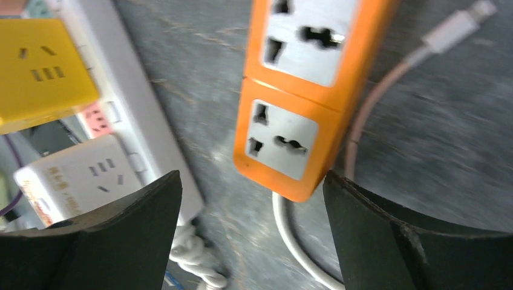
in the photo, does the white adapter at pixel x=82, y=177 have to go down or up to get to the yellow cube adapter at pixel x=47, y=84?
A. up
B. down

A.

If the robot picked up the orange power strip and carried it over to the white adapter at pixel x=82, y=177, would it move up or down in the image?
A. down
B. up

A.

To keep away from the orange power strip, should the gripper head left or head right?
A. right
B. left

B.

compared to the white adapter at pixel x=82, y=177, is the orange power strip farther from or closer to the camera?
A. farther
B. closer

B.

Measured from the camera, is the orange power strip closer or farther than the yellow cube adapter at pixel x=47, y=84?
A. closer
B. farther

A.

